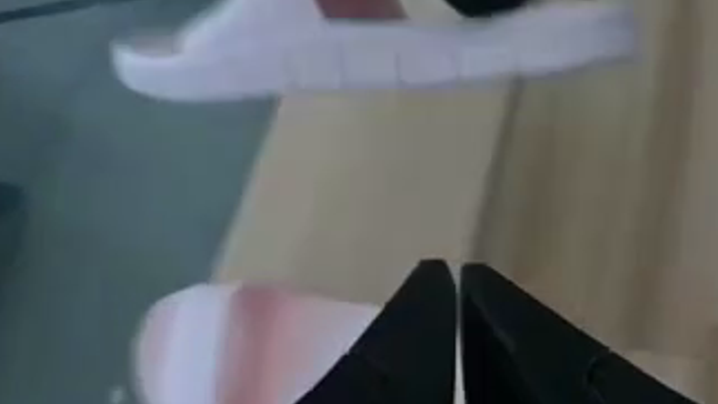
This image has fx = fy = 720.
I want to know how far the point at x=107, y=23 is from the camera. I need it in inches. 114.1 in
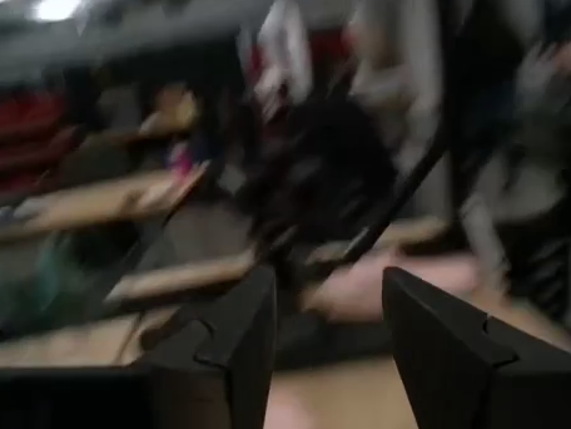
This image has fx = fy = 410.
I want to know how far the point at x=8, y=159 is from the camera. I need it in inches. 135.0 in
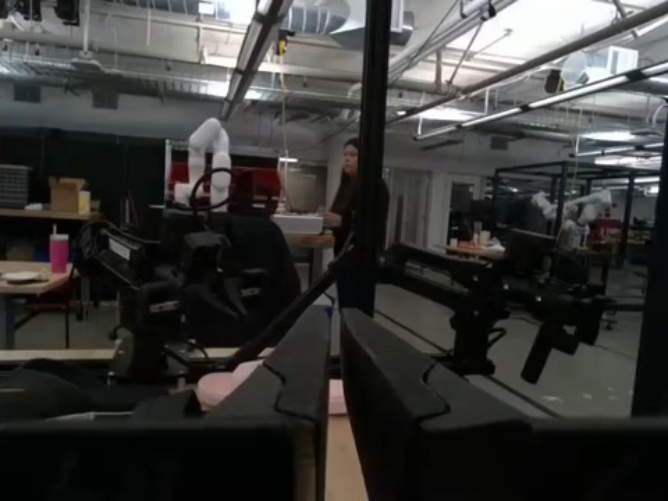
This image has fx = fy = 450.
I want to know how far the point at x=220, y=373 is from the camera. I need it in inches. 27.6 in
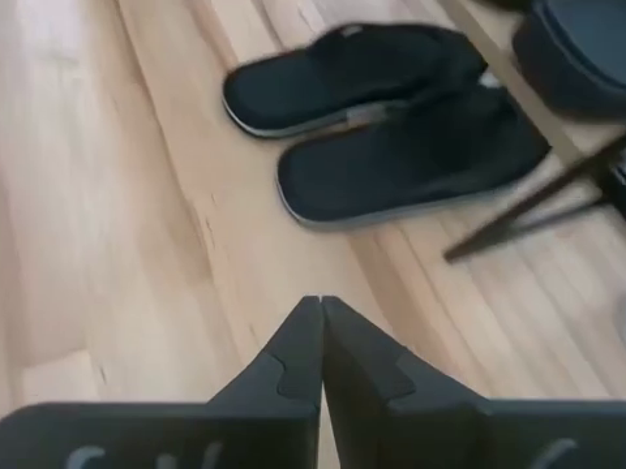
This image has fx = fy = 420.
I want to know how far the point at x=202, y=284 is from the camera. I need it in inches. 11.9 in
